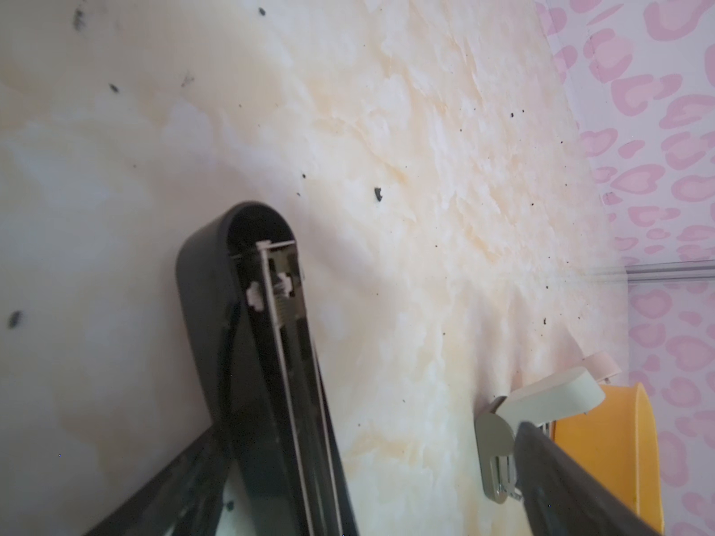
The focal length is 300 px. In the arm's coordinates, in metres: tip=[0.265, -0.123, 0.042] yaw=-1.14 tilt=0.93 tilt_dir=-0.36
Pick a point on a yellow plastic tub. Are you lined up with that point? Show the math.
Yellow plastic tub: at (608, 438)
Going straight down, the gripper lands at: (304, 414)
Error right in the picture ≈ 0.280 m
Error up in the picture ≈ -0.068 m
Picture right, in the arm's axes = (cos(yaw), sin(yaw)) = (cos(-1.14), sin(-1.14)) = (0.418, -0.909)
Picture up, in the arm's axes = (-sin(yaw), cos(yaw)) = (0.909, 0.418)
Move = error right · picture right + error up · picture up = 0.280 · (0.418, -0.909) + (-0.068) · (0.909, 0.418) = (0.055, -0.283) m
Goal = tip + move = (0.265, -0.123) + (0.055, -0.283) = (0.320, -0.406) m
Length of the move = √(0.055² + (-0.283)²) = 0.288 m
Lined up (within 0.02 m)? 0.288 ≥ 0.02, so no
